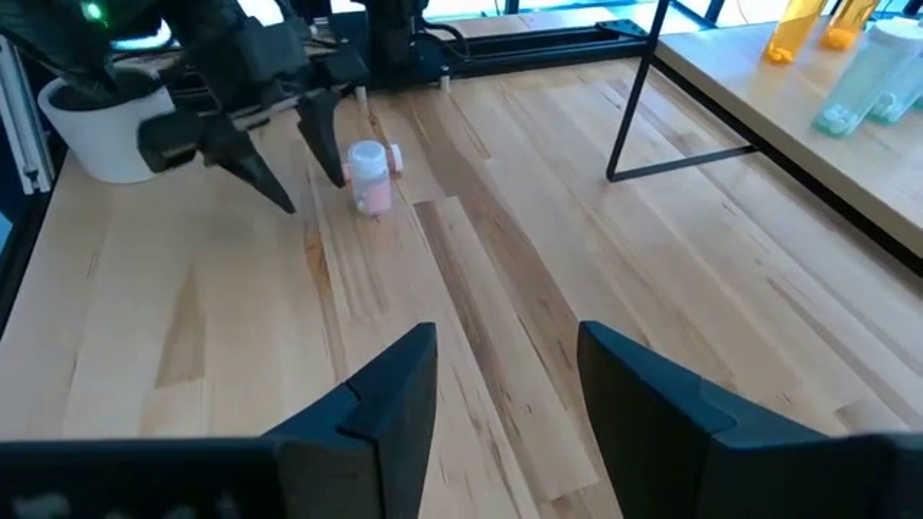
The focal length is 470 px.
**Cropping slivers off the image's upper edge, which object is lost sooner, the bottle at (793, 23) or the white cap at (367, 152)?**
the bottle

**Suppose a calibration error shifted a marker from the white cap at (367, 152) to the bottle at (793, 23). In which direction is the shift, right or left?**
right

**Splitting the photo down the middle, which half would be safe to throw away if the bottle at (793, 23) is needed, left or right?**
left

